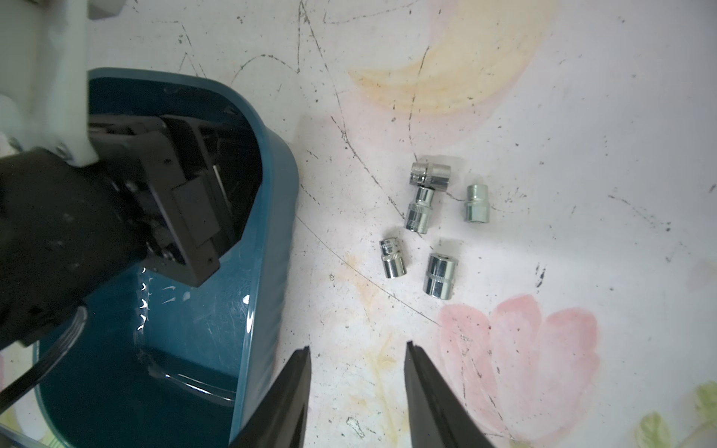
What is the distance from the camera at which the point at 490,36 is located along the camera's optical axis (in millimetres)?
169

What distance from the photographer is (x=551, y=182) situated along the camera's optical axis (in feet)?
0.548

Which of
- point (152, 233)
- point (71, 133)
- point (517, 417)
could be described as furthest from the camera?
point (517, 417)

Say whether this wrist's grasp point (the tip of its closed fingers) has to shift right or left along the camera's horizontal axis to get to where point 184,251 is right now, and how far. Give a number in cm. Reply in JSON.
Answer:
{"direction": "left", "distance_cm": 7.4}

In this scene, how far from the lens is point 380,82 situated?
18.5 centimetres

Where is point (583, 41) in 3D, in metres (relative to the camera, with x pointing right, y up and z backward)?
(0.145, 0.105, -0.159)

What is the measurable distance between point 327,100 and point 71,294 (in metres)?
0.173

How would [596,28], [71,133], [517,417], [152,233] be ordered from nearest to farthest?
[71,133]
[152,233]
[596,28]
[517,417]

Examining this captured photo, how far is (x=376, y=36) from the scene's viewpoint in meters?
0.184

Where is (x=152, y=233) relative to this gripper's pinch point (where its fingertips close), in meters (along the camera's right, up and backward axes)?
(-0.094, 0.045, -0.020)

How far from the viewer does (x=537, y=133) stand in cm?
16.7

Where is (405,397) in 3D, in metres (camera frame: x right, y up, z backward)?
(0.040, -0.129, -0.195)

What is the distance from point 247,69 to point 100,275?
0.171m

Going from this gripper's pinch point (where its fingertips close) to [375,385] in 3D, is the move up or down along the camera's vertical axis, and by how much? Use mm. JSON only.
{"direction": "down", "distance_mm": 73}

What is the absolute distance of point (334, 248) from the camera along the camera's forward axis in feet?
0.654

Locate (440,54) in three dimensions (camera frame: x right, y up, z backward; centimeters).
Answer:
(6.0, 10.8, -17.6)

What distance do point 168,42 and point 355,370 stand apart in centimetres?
30.5

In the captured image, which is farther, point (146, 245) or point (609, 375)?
point (609, 375)

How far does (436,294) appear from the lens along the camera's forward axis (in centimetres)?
17.0

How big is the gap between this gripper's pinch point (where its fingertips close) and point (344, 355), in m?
0.120

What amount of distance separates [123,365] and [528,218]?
351mm

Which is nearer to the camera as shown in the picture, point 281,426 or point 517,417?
point 281,426

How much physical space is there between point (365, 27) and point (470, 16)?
7.2cm

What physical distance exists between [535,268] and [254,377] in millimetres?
198

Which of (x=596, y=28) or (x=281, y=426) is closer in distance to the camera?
(x=281, y=426)

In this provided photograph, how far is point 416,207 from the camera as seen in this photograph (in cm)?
17.2

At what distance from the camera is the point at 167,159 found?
0.098 m
